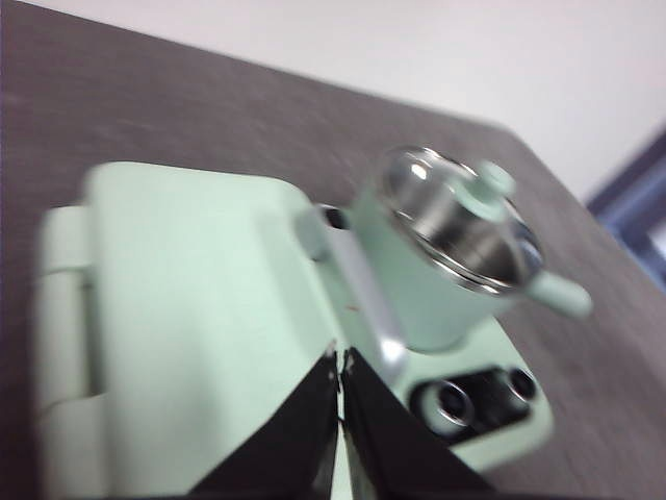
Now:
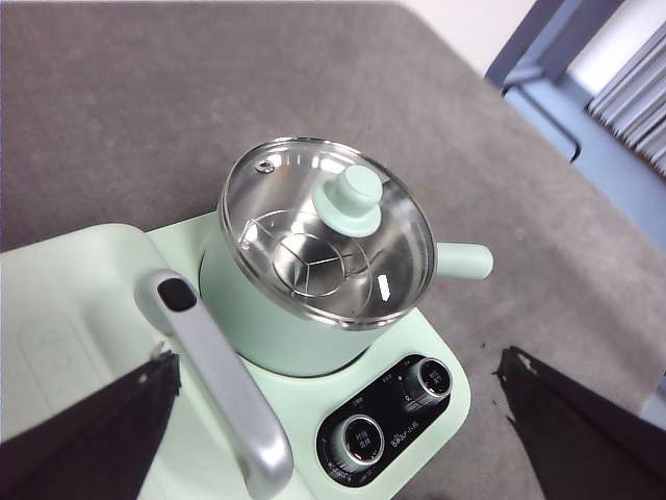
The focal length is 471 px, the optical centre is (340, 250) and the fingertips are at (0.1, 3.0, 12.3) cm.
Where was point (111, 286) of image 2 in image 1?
[275, 215]
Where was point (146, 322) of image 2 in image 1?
[295, 247]
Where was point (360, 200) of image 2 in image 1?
[493, 187]
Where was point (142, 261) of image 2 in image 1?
[299, 207]
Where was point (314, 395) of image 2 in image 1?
[413, 363]
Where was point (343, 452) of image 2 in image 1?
[434, 407]
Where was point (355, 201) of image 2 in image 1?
[490, 187]
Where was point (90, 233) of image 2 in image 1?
[264, 179]
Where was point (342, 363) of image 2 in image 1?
[442, 341]
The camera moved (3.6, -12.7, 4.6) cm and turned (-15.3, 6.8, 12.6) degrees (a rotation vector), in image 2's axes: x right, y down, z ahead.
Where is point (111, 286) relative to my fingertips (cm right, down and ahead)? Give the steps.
Match in image 1: (275, 215)
Lens distortion: small
Corrected for the turn = (275, 215) rotated by (15.3, -6.8, -12.6) degrees = (191, 104)
Disparity in y = 104 - 286 = -182 px
Pixels from centre = 104 - 250 = -146 px
Depth = (focal length × move down - pixels from centre × move ahead) / disparity = (471 × (-12.7) - (-146) × 4.6) / (-182) = (-5981.7 - (-671.6)) / (-182) = -5310.1 / (-182) = 29.2 cm
Right of the camera = (x - centre x) × depth / focal length = (111 - 340) × 29.2 / 471 = -14.2 cm
Down from the camera = (y - centre y) × depth / focal length = (286 - 250) × 29.2 / 471 = 2.2 cm
From the fingertips = (right, down, depth) - fingertips = (-14.2, 2.2, 29.2) - (0.1, 3.0, 12.3) = (-14.3, -0.8, 16.9) cm
Between the fingers? no
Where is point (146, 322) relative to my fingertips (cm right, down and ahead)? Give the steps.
Match in image 1: (295, 247)
Lens distortion: small
Corrected for the turn = (295, 247) rotated by (15.3, -6.8, -12.6) degrees = (221, 135)
Disparity in y = 135 - 322 = -187 px
Pixels from centre = 135 - 250 = -115 px
Depth = (focal length × move down - pixels from centre × move ahead) / disparity = (471 × (-12.7) - (-115) × 4.6) / (-187) = (-5981.7 - (-529)) / (-187) = -5452.7 / (-187) = 29.2 cm
Right of the camera = (x - centre x) × depth / focal length = (146 - 340) × 29.2 / 471 = -12.0 cm
Down from the camera = (y - centre y) × depth / focal length = (322 - 250) × 29.2 / 471 = 4.5 cm
From the fingertips = (right, down, depth) - fingertips = (-12.0, 4.5, 29.2) - (0.1, 3.0, 12.3) = (-12.1, 1.5, 16.9) cm
Between the fingers? no
